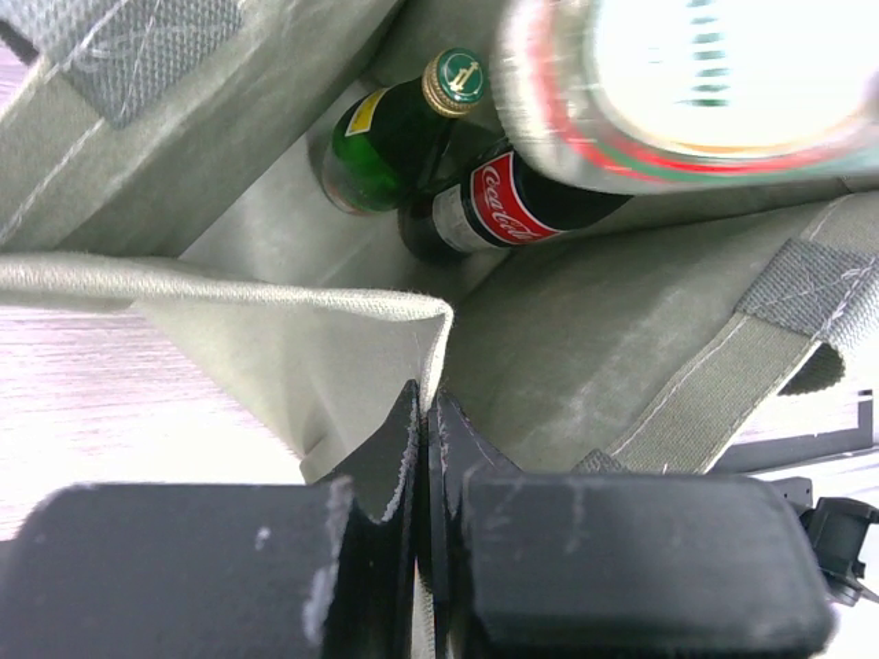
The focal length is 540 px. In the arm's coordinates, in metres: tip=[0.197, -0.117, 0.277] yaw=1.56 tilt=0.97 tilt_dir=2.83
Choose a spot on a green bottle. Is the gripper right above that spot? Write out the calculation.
Green bottle: pixel (394, 131)
Going straight down, the gripper lands at: (285, 367)
Error right in the image ~ 0.035 m
Error up in the image ~ 0.129 m
Image right, in the arm's axes = (cos(yaw), sin(yaw)) = (cos(1.56), sin(1.56)) = (0.011, 1.000)
Image up, in the arm's axes = (-sin(yaw), cos(yaw)) = (-1.000, 0.011)
Move = error right * image right + error up * image up = 0.035 * (0.011, 1.000) + 0.129 * (-1.000, 0.011) = (-0.129, 0.036) m
Goal = tip + move = (0.197, -0.117) + (-0.129, 0.036) = (0.068, -0.081) m
Distance to move = sqrt((-0.129)**2 + 0.036**2) = 0.134 m
Lined up (within 0.02 m)? 0.134 >= 0.02, so no
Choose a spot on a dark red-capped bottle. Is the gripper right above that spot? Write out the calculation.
Dark red-capped bottle: pixel (501, 205)
Going straight down, the gripper lands at: (285, 367)
Error right in the image ~ 0.086 m
Error up in the image ~ 0.089 m
Image right, in the arm's axes = (cos(yaw), sin(yaw)) = (cos(1.56), sin(1.56)) = (0.011, 1.000)
Image up, in the arm's axes = (-sin(yaw), cos(yaw)) = (-1.000, 0.011)
Move = error right * image right + error up * image up = 0.086 * (0.011, 1.000) + 0.089 * (-1.000, 0.011) = (-0.088, 0.087) m
Goal = tip + move = (0.197, -0.117) + (-0.088, 0.087) = (0.109, -0.030) m
Distance to move = sqrt((-0.088)**2 + 0.087**2) = 0.124 m
Lined up (within 0.02 m)? 0.124 >= 0.02, so no
